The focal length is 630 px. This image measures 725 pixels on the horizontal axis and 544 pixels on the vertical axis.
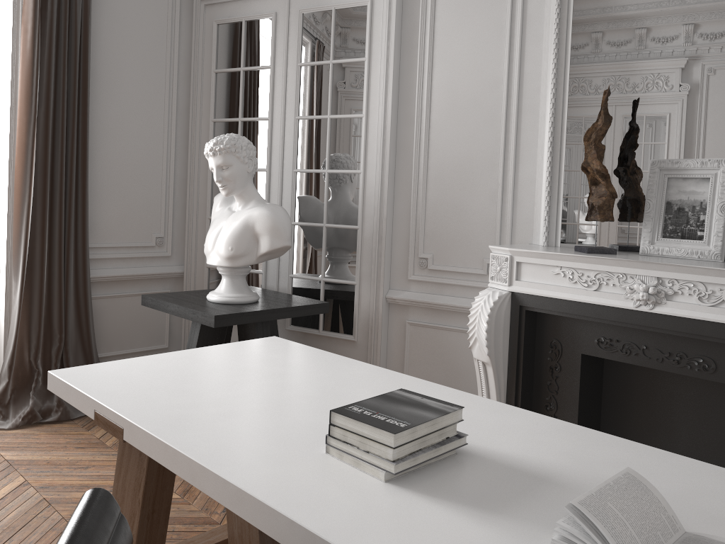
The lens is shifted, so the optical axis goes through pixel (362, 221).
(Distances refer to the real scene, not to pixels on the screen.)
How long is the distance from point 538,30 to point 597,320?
1.56 m

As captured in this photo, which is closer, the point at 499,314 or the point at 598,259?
the point at 598,259

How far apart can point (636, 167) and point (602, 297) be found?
2.26 feet

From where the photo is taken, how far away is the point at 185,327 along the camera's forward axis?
4391 millimetres

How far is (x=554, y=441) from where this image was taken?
1.56 meters

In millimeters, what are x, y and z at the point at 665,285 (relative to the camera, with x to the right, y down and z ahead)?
(1183, 250, 2446)

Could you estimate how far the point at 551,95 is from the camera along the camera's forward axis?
3138mm

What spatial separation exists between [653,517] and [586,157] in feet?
6.48

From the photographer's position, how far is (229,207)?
11.6ft

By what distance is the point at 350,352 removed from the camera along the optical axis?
3.77 m

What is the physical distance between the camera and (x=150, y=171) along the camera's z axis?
14.0 ft

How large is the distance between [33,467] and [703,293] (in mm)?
3042

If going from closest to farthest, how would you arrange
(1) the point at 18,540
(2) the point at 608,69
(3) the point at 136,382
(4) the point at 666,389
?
(3) the point at 136,382 < (1) the point at 18,540 < (4) the point at 666,389 < (2) the point at 608,69

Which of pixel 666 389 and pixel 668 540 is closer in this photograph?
pixel 668 540

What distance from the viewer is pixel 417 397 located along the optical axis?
1527 millimetres

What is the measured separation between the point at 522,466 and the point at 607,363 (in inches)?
69.4

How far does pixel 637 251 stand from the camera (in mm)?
2881

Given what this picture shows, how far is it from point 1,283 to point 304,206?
1.85 metres

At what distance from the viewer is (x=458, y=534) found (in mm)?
1100

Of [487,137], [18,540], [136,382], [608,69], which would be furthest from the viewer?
[487,137]

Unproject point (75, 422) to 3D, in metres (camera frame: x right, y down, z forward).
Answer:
(-1.64, 1.15, 3.57)

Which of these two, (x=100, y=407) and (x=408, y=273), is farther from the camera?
(x=408, y=273)

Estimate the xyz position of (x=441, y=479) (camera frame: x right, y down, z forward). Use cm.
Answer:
(17, 54, 132)
